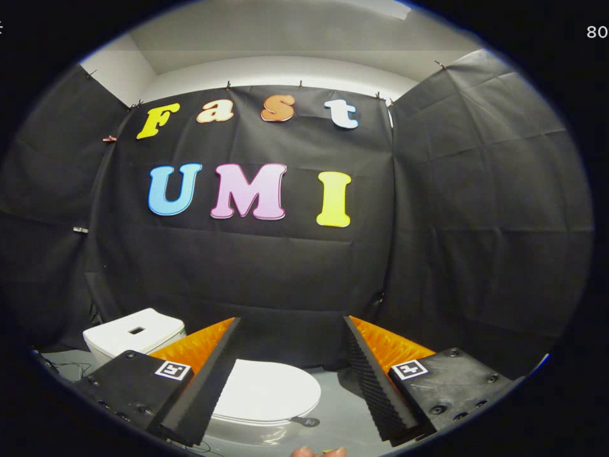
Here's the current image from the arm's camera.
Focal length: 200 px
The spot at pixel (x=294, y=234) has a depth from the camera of 38.9 in.
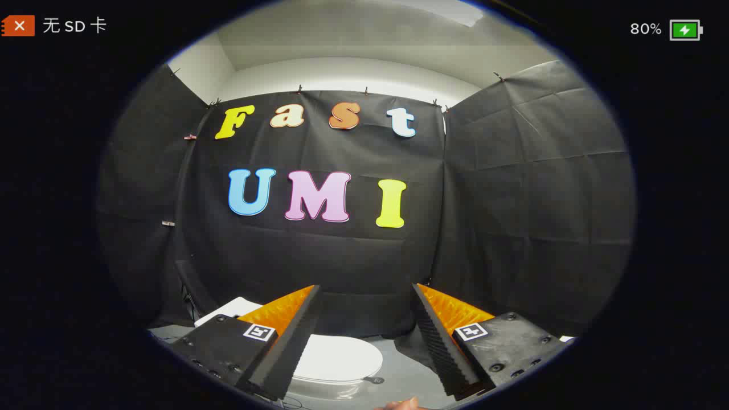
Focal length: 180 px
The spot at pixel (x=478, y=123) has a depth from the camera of 35.1 in.
